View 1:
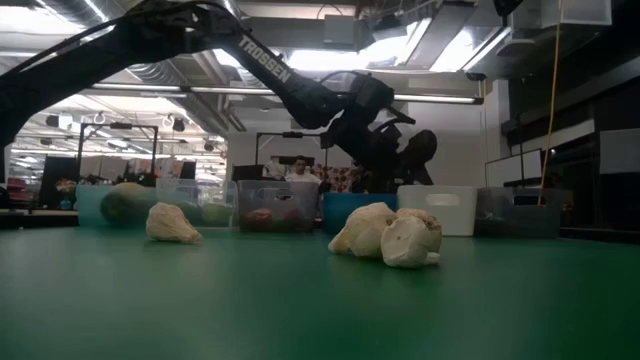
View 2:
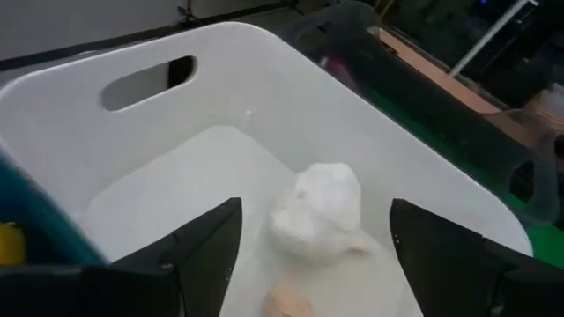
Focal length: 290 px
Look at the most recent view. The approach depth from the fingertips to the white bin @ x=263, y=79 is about 9.3 centimetres.
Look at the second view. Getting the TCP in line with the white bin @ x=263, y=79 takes 2.4 centimetres left and 4.2 centimetres up.
